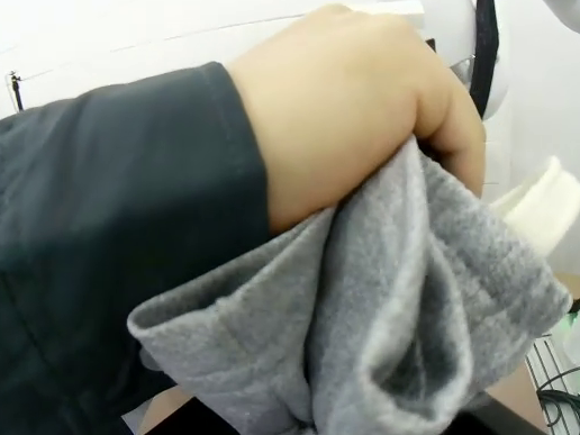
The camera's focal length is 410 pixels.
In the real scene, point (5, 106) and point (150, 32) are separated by 1.0 m, point to point.
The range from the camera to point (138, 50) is 1.6 m.
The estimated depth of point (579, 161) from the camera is 1.5 m.
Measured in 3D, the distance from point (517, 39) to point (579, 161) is 0.6 m.
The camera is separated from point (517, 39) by 1.4 m.
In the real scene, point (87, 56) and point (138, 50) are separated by 0.3 m, point to point.
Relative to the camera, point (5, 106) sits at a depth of 1.7 m.
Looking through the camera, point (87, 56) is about 1.6 m away.
